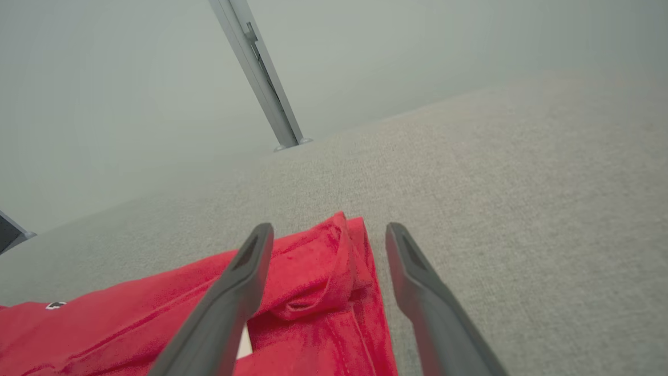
Operator: Say whether the spot at [387, 152] sits closer to the lens than the spot at [55, 195] does. Reply YES or NO.
Robot: YES
Operator: Checking: how far is the spot at [179, 72] from my camera right now?
Robot: 0.621m
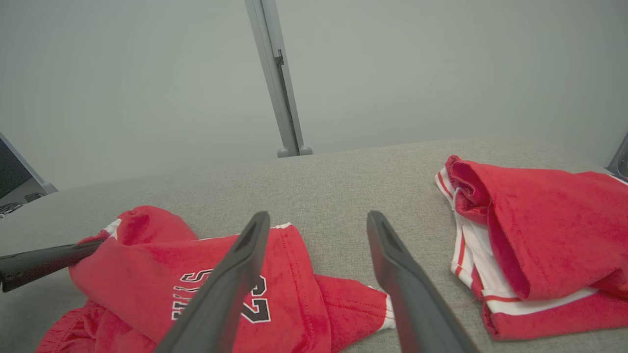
Operator: Say whether the spot at [523, 144] sits closer to the lens than the spot at [304, 209] does. Reply YES or NO.
Robot: NO
Operator: Checking: how far is the spot at [283, 147] from my camera right now?
Robot: 0.767m
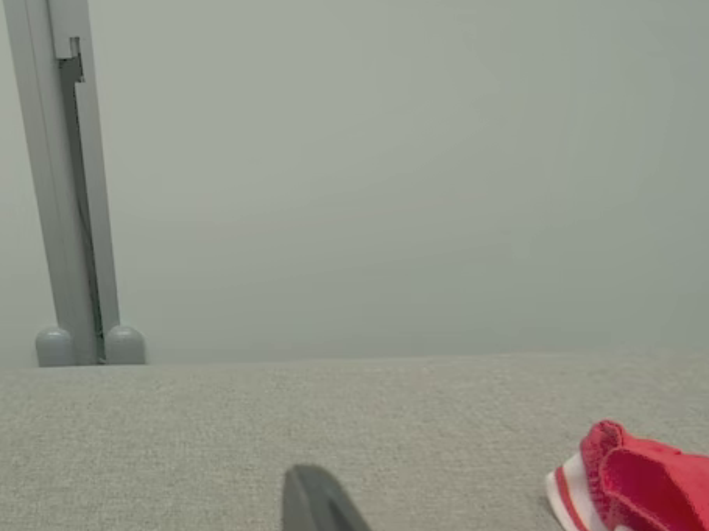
Operator: Say whether the spot at [703, 334] sits closer to the lens than the spot at [240, 480] does. Reply YES or NO.
Robot: NO
Operator: Checking: how far is the spot at [396, 196] from my camera right now?
Robot: 0.732m
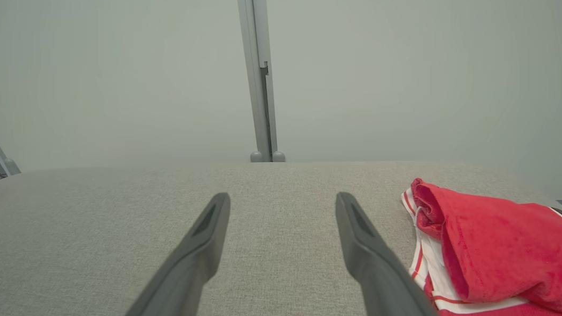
Operator: Checking: how far is the spot at [428, 71] from my camera right now?
Robot: 0.677m
